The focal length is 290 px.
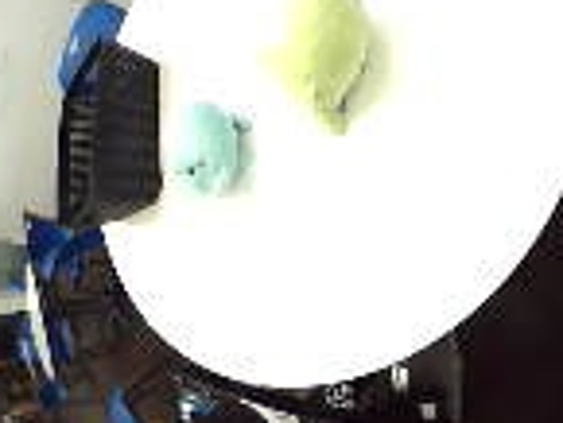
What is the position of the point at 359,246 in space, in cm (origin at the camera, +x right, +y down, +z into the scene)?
(8.0, 3.7, 29.5)

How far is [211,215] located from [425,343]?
33.3cm

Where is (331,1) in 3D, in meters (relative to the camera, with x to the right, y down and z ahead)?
(0.039, -0.175, 0.204)

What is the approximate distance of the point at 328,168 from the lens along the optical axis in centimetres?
31.7

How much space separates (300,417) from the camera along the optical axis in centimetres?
41.4

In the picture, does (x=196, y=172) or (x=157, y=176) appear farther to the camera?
(x=157, y=176)

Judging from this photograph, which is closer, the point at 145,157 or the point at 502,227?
the point at 502,227

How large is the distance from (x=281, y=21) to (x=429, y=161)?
18.5cm

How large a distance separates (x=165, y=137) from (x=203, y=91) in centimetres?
13.1

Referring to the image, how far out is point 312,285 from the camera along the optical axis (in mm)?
332

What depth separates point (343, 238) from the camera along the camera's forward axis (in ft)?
1.006

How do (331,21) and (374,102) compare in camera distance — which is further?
(374,102)

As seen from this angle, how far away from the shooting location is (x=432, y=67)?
0.239 metres

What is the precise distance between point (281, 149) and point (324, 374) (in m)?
0.280

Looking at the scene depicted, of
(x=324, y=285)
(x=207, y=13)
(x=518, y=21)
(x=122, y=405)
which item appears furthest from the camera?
(x=122, y=405)

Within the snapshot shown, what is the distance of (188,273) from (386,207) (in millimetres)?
348

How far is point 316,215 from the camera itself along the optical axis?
0.327 m

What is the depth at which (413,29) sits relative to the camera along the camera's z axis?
24.8cm

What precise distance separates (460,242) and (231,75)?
0.383m

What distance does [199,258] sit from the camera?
1.511ft

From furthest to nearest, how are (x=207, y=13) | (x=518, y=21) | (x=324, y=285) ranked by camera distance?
(x=207, y=13) → (x=324, y=285) → (x=518, y=21)

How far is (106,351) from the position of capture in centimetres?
261.0

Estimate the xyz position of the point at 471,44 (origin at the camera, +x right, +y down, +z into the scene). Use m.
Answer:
(0.178, -0.158, 0.213)
